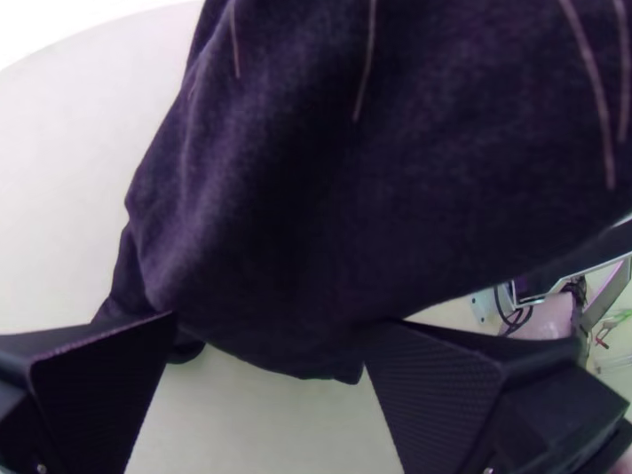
Give the 3D distance separating pixel (471, 327) and pixel (227, 387). I need it in inches. Leave out the unit. 14.3
Give the depth of pixel (218, 414) relative to the camera. I need it in inches. Leave out the unit. 8.7
Please tell me the depth of pixel (503, 312) as seen from the camera. I need it in inches. Leave out the unit. 17.3
How far apart are pixel (218, 414) and pixel (176, 437) in real space, point to point? I need it in inches. Leave out the unit. 1.7
Depth estimate for pixel (227, 387), please. I need it in inches. Leave out the unit. 9.2
Does pixel (471, 327) fall at a range of less than 40 inches from the camera? Reply YES or NO. YES
How far does pixel (176, 437) lie from the point of view of this shot? I need it in inches. Leave out the unit. 7.8
Can you tell how far pixel (13, 136) is from the camera? I need it in inches. Leave out the unit. 7.5
